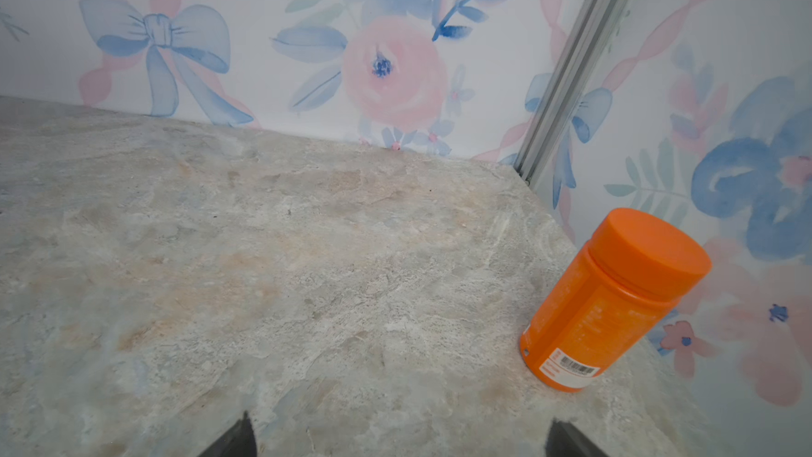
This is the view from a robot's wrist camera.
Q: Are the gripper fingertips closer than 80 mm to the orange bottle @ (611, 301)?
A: No.
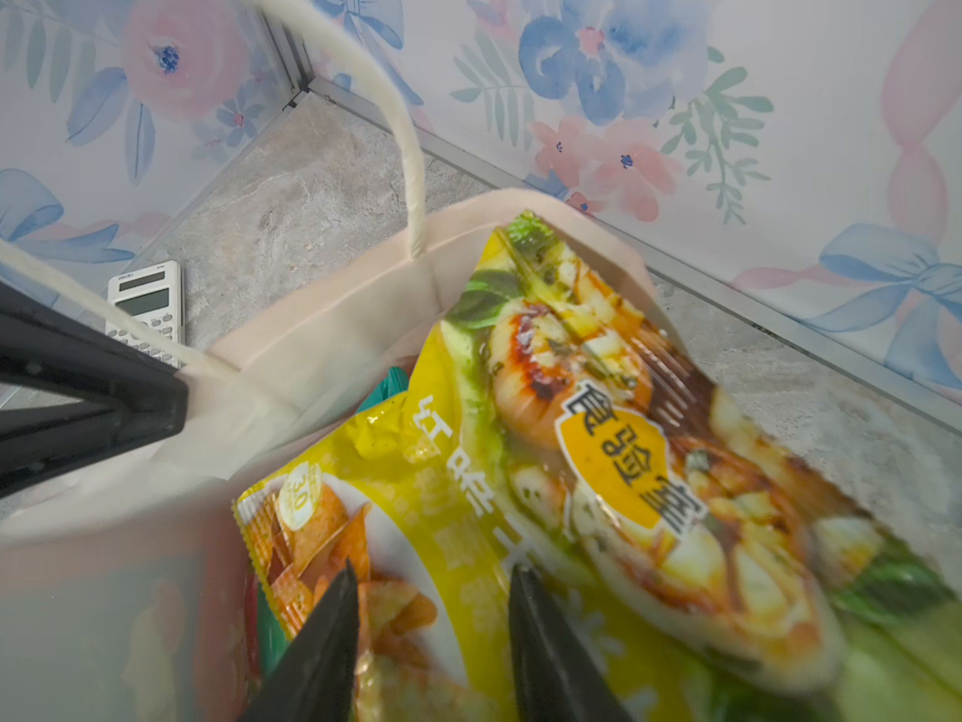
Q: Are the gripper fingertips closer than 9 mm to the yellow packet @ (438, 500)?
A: No.
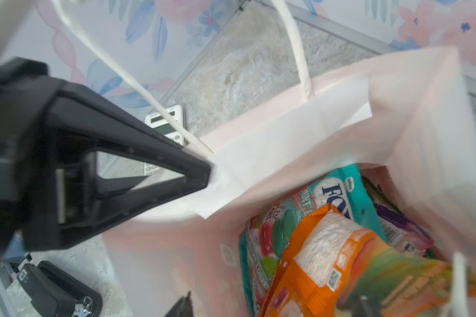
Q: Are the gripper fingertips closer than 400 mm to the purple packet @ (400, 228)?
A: Yes.
